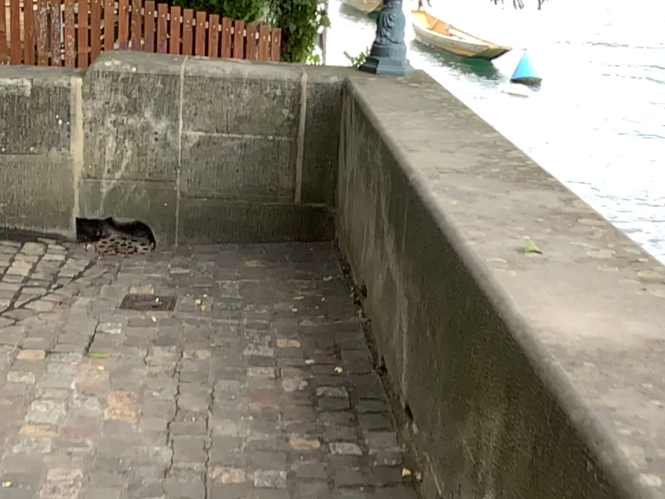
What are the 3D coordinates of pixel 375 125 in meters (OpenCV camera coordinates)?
(0.16, -0.45, 4.14)

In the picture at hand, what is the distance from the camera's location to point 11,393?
3367 millimetres

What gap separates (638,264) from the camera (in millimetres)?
2541

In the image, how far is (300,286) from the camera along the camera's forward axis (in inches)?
186

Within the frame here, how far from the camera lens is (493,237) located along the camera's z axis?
2643 millimetres

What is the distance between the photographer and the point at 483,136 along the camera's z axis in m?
3.92

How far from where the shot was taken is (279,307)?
4420 mm

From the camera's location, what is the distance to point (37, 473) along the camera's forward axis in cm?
288

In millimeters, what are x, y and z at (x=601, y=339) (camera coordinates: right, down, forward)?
(471, 159, 2034)

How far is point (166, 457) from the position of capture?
9.96 feet

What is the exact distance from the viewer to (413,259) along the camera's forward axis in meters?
3.21
